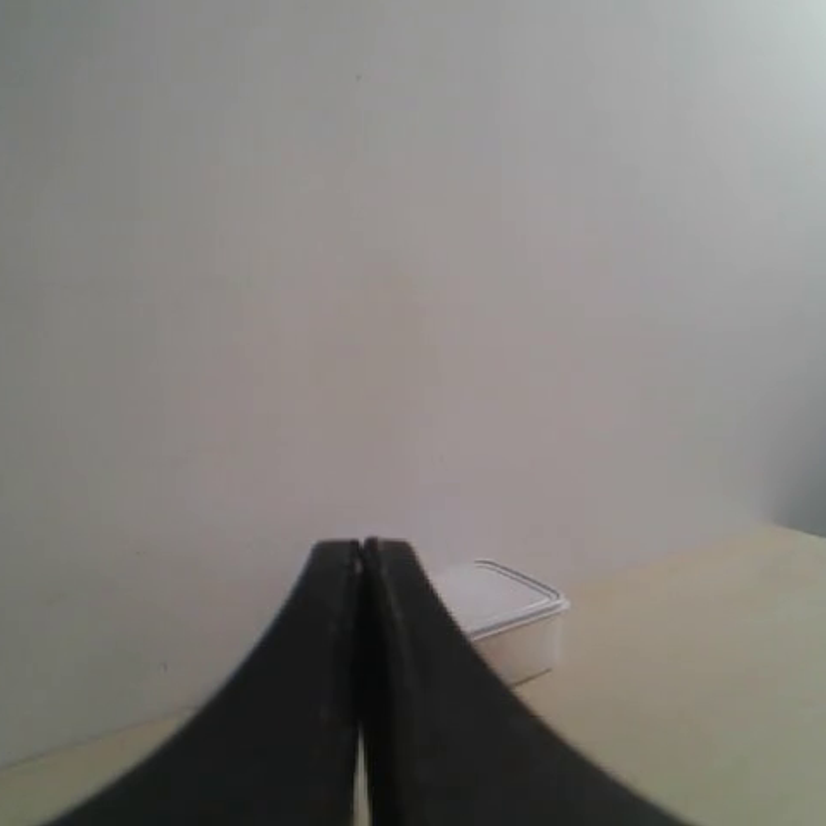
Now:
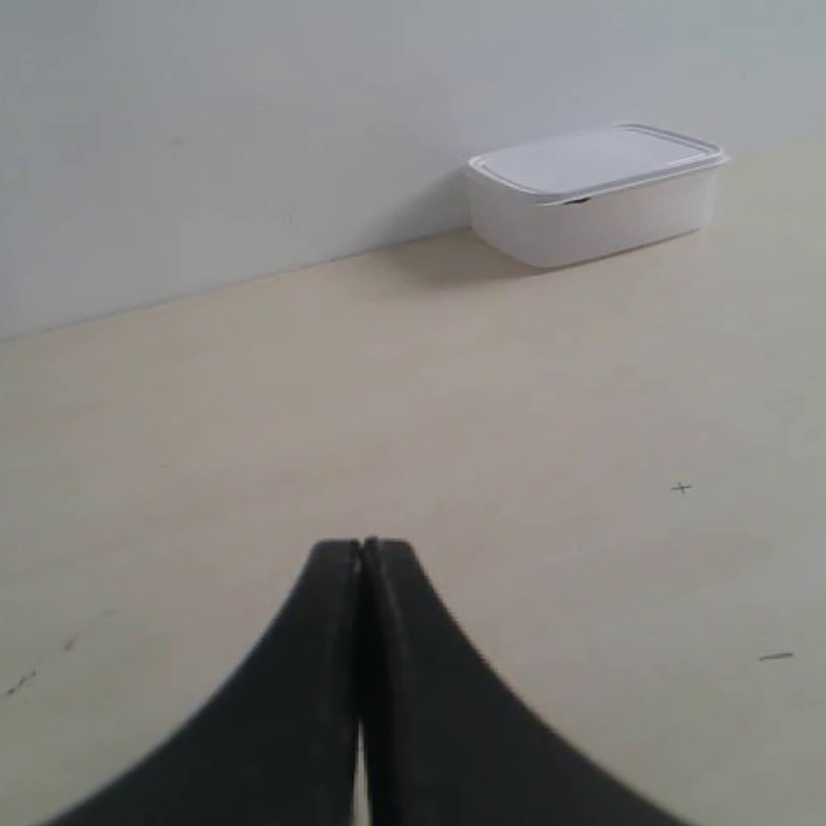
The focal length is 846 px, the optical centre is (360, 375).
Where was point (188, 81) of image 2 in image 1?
[78, 546]
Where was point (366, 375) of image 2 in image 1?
out of view
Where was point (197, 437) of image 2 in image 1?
out of view
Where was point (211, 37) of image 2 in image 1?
[104, 506]
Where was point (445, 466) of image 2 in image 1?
out of view
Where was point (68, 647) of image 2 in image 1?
out of view
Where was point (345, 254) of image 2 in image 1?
hidden
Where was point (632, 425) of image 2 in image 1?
out of view
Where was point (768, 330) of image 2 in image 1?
hidden
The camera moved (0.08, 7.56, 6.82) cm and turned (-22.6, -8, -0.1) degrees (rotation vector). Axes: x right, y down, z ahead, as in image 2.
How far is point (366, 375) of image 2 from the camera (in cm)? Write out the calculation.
Match in image 1: out of view, so can't triangulate
Depth by eye ≈ 55.1 cm
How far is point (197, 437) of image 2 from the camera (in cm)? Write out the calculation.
Match in image 1: out of view, so can't triangulate
Depth by eye ≈ 50.7 cm
